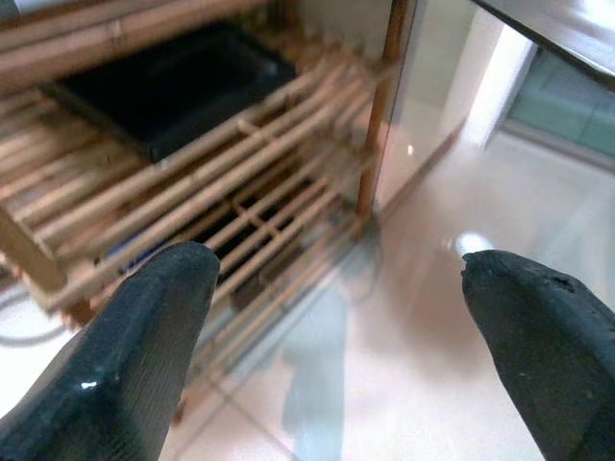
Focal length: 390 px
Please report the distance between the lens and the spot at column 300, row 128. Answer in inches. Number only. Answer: 20.1
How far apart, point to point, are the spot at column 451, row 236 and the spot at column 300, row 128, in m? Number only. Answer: 0.590
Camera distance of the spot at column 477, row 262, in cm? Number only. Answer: 9.5
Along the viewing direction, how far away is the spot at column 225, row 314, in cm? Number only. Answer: 71.6
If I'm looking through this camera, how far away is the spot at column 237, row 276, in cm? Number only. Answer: 62.2
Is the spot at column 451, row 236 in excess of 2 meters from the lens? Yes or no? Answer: no
